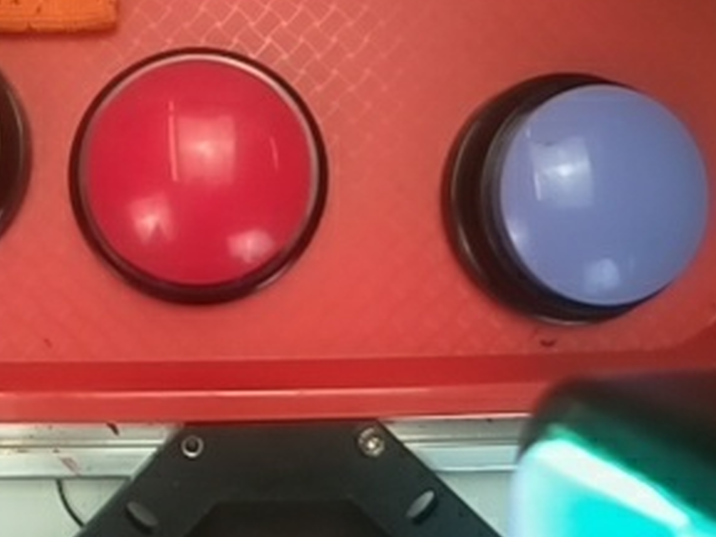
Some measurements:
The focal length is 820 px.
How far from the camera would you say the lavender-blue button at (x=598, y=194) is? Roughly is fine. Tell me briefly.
The distance between the lens and the lavender-blue button at (x=598, y=194) is 28 centimeters.
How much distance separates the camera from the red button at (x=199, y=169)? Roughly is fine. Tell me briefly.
The red button at (x=199, y=169) appears at a camera distance of 25 centimeters.
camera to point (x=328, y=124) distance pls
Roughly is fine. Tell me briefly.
The camera sees point (x=328, y=124) at a depth of 30 centimeters.
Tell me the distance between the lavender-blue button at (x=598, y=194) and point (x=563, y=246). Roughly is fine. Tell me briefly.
The Euclidean distance from the lavender-blue button at (x=598, y=194) to point (x=563, y=246) measures 2 centimeters.
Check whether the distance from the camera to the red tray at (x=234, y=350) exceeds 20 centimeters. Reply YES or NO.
YES
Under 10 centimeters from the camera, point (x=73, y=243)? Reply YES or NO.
NO
